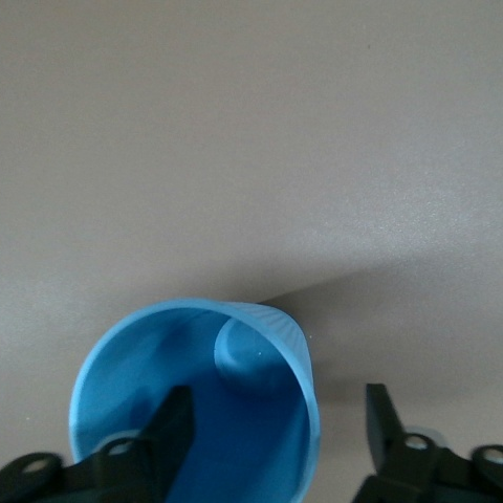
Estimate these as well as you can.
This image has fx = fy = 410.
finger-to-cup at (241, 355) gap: 0.077 m
